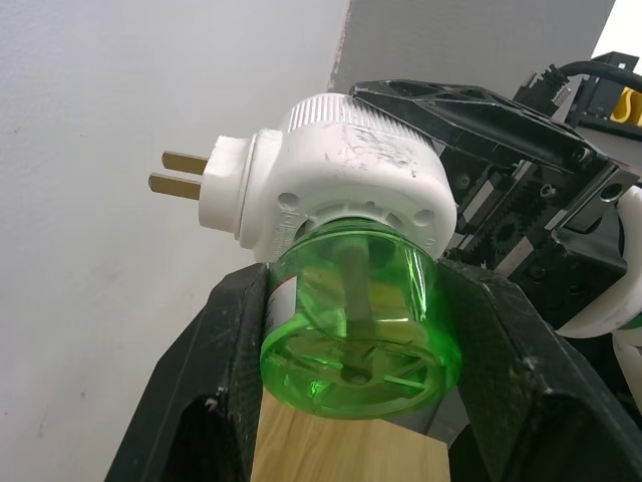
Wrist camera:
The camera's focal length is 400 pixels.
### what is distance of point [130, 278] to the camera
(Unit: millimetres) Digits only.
265

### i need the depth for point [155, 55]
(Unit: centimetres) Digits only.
22

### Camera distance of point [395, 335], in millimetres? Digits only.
71

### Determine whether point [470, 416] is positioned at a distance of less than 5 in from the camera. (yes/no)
yes

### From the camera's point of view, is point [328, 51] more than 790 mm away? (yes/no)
no

